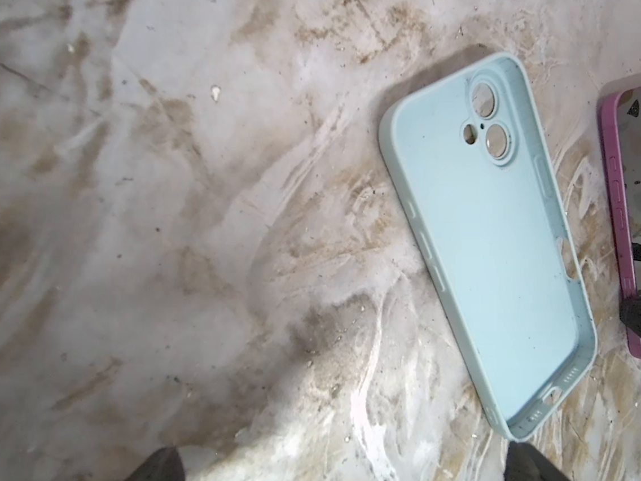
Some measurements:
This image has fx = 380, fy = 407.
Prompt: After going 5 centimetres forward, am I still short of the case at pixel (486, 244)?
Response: Yes.

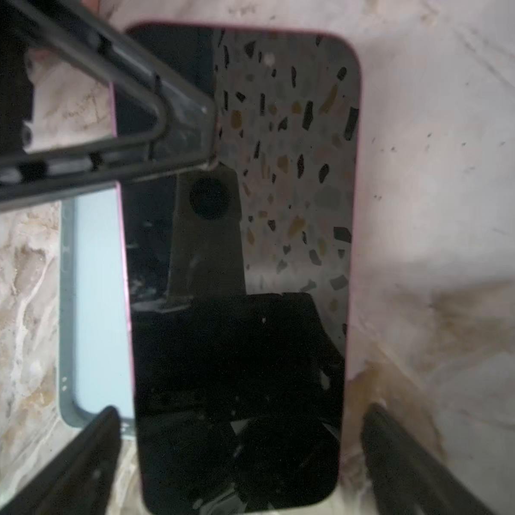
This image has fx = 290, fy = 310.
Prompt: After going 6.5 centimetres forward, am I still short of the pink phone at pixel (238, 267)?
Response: No.

